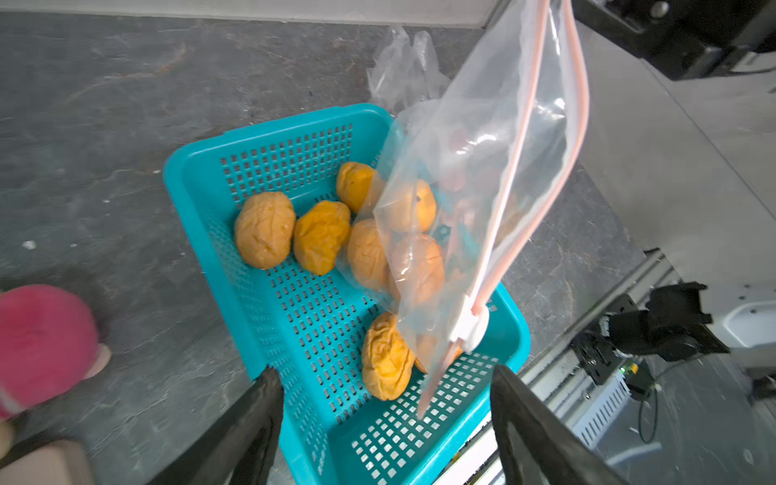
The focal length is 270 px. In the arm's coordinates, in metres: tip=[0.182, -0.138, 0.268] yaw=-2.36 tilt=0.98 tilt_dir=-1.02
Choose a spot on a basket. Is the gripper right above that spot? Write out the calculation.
Basket: pixel (297, 317)
Where the gripper would land: (317, 382)
Offset right in the image ≈ -0.030 m
Offset up in the image ≈ 0.066 m
Image right, in the arm's axes = (cos(yaw), sin(yaw)) = (cos(-2.36), sin(-2.36)) = (-0.710, -0.704)
Image up, in the arm's axes = (-sin(yaw), cos(yaw)) = (0.704, -0.710)
Move = offset right · image right + offset up · image up = -0.030 · (-0.710, -0.704) + 0.066 · (0.704, -0.710) = (0.068, -0.026) m
New position = tip + move = (0.182, -0.138) + (0.068, -0.026) = (0.250, -0.164) m
Length of the move = √(0.068² + (-0.026)²) = 0.073 m
Lined up (within 0.02 m)? 0.073 ≥ 0.02, so no
